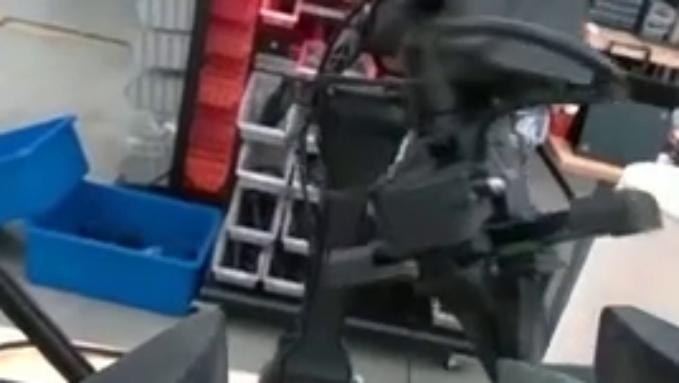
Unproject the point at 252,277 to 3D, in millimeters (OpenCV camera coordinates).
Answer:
(-280, 277, 2607)

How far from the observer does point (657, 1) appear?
525.7 cm

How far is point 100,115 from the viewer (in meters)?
3.930

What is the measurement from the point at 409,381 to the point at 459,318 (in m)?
2.129

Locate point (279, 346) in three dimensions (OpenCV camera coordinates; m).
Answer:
(-0.059, 0.152, 0.799)

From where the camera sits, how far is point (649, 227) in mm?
414

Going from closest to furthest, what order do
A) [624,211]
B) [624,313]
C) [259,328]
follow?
[624,313]
[624,211]
[259,328]

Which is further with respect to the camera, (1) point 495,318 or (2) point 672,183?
(2) point 672,183

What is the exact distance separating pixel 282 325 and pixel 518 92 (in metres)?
2.295

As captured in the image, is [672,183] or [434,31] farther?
[672,183]

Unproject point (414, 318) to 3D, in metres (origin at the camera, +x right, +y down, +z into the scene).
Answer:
(0.246, 0.419, 2.687)

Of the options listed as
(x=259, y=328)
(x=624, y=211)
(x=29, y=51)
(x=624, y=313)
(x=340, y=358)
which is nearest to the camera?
(x=624, y=313)

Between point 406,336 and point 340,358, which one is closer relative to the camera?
point 340,358

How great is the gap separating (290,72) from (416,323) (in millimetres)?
914

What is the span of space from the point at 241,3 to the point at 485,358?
2439 mm

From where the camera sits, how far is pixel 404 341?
104.64 inches

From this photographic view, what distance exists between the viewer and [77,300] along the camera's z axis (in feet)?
8.459

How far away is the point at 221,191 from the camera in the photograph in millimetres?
3000

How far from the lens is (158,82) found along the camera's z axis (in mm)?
3020

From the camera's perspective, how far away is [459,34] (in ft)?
1.283

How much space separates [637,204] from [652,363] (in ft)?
1.106

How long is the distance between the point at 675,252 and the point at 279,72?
2031 millimetres

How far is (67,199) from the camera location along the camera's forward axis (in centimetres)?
279.5
